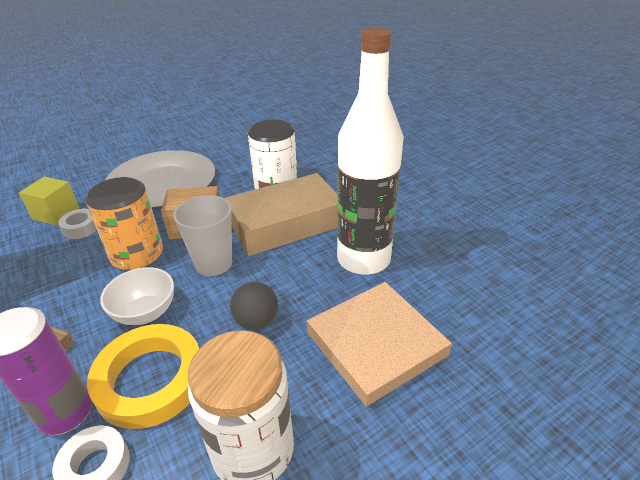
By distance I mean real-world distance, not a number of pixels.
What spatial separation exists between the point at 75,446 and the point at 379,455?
11.14 inches

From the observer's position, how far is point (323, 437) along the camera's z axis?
0.454 meters

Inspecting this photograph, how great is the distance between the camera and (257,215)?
26.20 inches

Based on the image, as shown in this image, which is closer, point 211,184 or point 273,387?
point 273,387

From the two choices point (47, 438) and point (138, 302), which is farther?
point (138, 302)

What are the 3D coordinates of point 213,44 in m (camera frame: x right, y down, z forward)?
(-0.331, -0.608, 1.448)

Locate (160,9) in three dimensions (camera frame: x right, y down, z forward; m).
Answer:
(-0.620, -0.896, 1.810)

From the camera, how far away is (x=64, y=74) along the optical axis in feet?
4.139

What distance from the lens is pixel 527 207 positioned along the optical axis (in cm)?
74.6

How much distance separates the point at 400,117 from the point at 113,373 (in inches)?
30.21

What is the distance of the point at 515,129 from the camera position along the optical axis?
3.150 ft

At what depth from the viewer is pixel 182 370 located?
0.488 meters

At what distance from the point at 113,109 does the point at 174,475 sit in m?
0.896

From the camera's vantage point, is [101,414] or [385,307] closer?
[101,414]

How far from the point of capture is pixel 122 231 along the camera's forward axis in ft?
1.968

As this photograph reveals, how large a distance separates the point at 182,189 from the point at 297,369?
34.2cm

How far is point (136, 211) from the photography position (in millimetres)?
597
